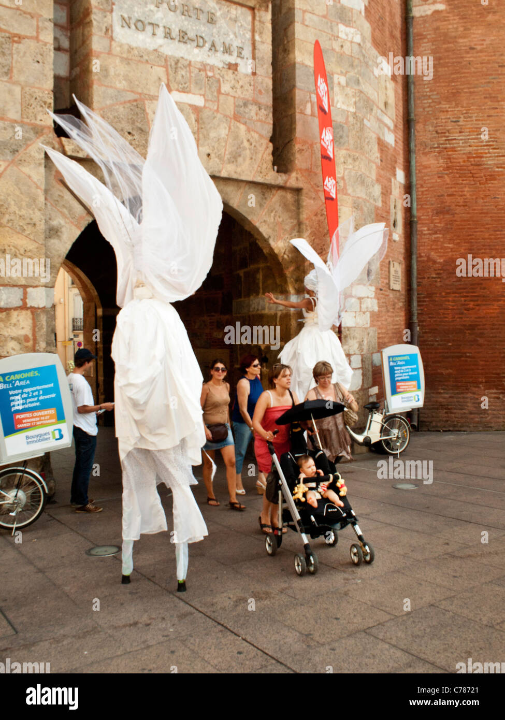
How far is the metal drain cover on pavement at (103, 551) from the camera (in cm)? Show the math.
Opposite edges: (85, 553), (120, 548)
True span ≈ 28.9 cm
Span in pixels = √((120 - 85)² + (553 - 548)²) = 35 px
Focal length ≈ 640 px
Depth = focal length · true span / span in pixels = 640 · 28.9 / 35 = 528.5 cm
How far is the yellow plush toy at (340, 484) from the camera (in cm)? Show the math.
Opposite edges: (336, 472), (344, 496)
True span ≈ 18.8 cm
Span in pixels = √((344 - 336)² + (496 - 472)²) = 25 px
Depth = focal length · true span / span in pixels = 640 · 18.8 / 25 = 481.3 cm
